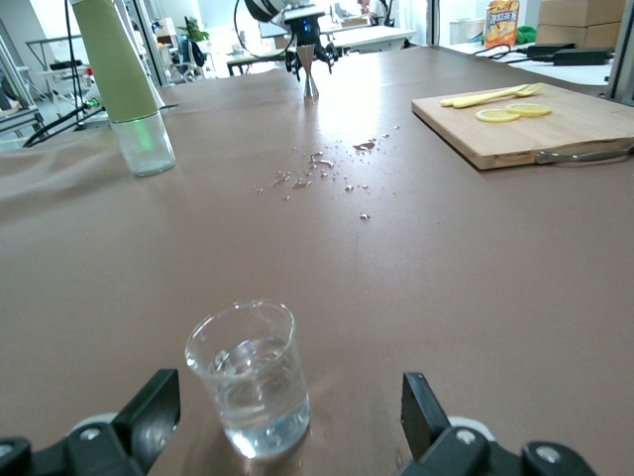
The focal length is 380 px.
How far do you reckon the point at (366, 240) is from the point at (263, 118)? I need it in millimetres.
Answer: Roughly 580 millimetres.
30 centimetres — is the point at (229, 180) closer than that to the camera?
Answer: no
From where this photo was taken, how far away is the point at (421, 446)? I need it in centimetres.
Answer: Depth: 12.1 centimetres.
